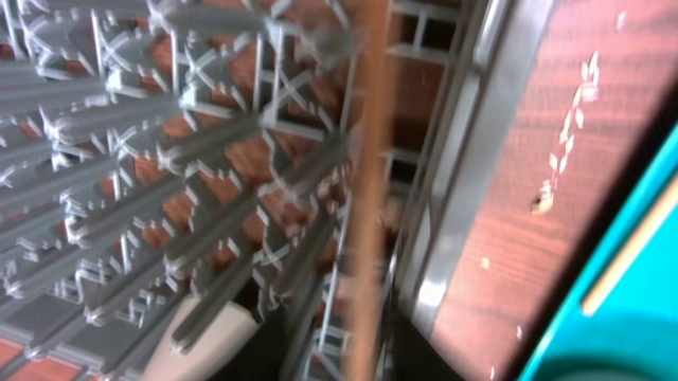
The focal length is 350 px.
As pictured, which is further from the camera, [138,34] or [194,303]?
[194,303]

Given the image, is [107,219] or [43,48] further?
[43,48]

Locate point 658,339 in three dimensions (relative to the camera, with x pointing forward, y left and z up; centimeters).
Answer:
(21.1, -19.7, -9.2)

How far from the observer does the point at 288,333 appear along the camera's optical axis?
7.4 cm

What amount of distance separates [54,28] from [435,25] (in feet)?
0.706

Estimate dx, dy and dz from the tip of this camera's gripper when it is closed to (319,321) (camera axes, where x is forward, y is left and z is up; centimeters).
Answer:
(15.8, 1.4, -6.2)

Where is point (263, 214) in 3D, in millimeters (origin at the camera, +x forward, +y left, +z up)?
(228, 51, -15)

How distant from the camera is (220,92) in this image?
0.665ft

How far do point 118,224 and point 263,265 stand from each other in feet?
0.316

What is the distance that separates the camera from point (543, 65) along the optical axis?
0.172 meters

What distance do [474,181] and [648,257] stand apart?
0.171 m

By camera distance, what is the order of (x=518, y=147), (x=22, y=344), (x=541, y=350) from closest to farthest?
(x=518, y=147)
(x=541, y=350)
(x=22, y=344)

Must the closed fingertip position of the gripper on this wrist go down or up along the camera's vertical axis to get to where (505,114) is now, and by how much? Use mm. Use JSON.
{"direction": "up", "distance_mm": 54}

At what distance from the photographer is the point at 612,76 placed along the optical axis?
16.6 cm

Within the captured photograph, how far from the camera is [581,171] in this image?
0.613 ft

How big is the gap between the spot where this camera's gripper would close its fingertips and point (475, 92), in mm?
72

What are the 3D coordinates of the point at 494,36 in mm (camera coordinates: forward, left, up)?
(87, -39, 39)

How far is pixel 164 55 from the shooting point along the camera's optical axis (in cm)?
19.9

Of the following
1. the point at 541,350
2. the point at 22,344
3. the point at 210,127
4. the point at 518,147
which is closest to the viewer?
the point at 210,127

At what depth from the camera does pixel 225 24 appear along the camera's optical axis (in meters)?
0.145

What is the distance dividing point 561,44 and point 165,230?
0.895ft

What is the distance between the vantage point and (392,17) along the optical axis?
0.541ft

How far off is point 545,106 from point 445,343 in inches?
7.03

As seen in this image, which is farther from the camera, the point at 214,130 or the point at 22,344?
the point at 22,344

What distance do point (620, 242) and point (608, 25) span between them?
116mm

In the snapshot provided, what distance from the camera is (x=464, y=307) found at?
0.787 feet

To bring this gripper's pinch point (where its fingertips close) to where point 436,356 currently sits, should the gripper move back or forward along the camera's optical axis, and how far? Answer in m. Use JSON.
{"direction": "back", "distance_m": 0.032}
